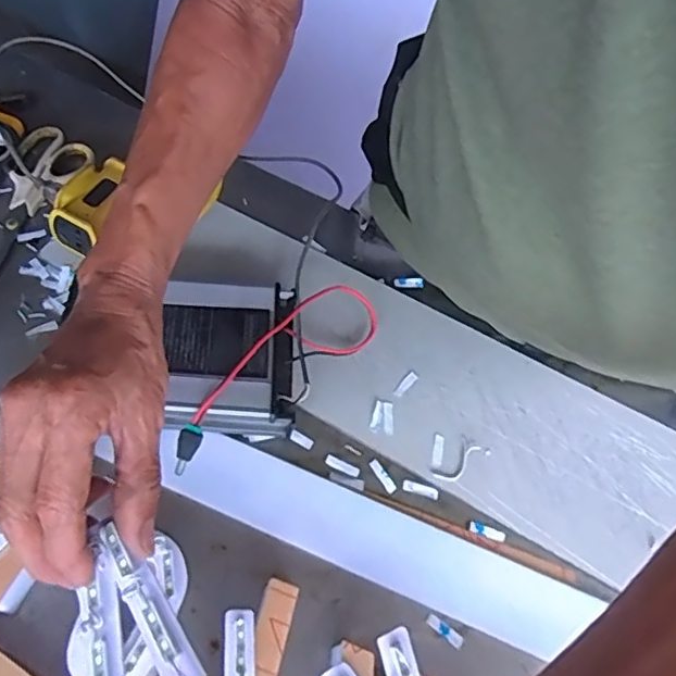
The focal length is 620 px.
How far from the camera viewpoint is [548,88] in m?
0.265

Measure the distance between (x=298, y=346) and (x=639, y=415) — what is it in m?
0.280

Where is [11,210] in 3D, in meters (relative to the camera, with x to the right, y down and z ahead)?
(-0.300, -0.116, 0.526)

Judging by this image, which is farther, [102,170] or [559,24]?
[102,170]

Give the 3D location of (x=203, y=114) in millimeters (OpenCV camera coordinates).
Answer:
(-82, -136, 358)

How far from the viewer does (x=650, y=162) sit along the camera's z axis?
273 mm

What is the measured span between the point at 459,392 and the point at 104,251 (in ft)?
1.023

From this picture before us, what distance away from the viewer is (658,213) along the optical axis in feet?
0.963

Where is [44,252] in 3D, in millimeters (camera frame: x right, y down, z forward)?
(-261, -75, 517)

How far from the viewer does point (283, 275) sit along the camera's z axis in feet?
1.766

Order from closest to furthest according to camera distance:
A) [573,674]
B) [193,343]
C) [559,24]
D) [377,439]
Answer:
[559,24] → [573,674] → [193,343] → [377,439]

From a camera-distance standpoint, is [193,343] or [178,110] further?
[193,343]

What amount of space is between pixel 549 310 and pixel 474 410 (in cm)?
16.0

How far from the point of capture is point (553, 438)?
52.9cm

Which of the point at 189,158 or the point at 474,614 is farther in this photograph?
the point at 474,614

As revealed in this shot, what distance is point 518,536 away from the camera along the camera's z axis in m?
0.488

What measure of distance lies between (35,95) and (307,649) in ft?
1.878

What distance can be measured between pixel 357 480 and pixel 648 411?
256 mm

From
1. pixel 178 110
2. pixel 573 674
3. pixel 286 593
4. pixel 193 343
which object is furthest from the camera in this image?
pixel 193 343

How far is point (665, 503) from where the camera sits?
519 millimetres

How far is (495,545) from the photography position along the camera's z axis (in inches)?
18.98

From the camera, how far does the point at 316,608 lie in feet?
1.467

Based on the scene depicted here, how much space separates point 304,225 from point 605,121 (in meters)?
0.351
